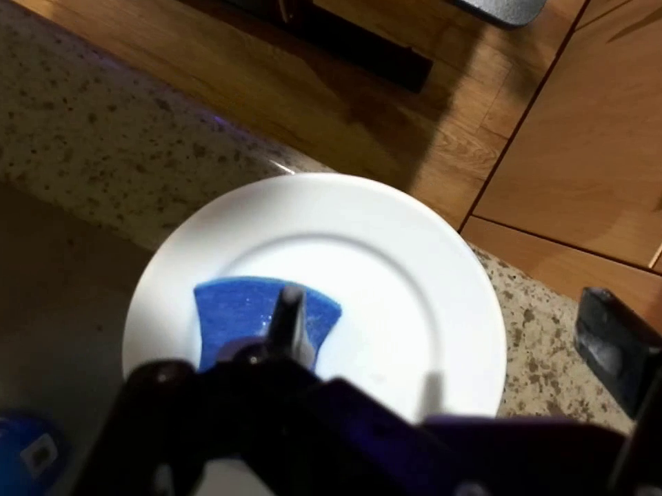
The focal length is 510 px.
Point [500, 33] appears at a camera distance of 110.5 centimetres.
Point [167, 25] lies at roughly 107.2 centimetres from the camera.
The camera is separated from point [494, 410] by 30.8 centimetres.
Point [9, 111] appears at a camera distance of 28.7 centimetres.
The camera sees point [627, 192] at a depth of 57.1 centimetres.
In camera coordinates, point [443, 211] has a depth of 114.7 centimetres.
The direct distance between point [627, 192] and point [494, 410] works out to 39.1 centimetres.
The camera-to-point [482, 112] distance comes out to 112.2 centimetres.
